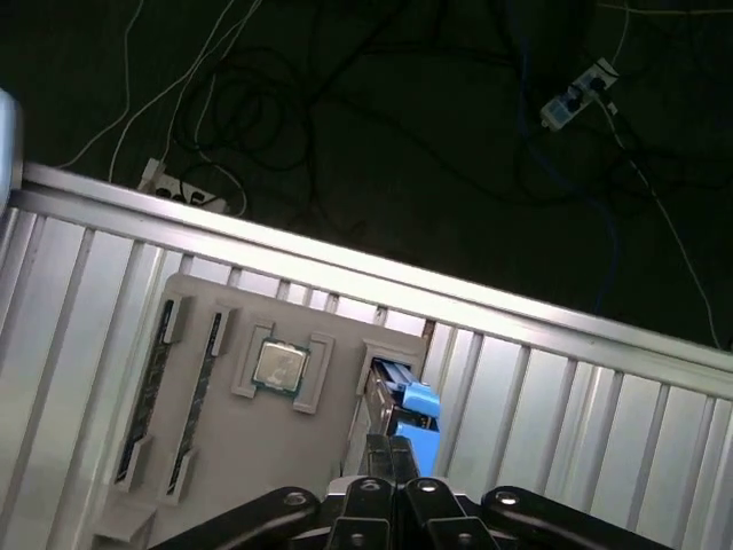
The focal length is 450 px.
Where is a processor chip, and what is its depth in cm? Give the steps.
Pixel: (281, 363)
Edges: (273, 389), (287, 344)
Apparent span = √((287 - 273)² + (389 - 344)²) = 47 px
Actual span ≈ 3.5 cm
Depth = focal length × actual span / apparent span = 450 × 3.5 / 47 = 33.5 cm
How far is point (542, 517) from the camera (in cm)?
10.0
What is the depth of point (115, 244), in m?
0.353
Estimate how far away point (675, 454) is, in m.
0.362
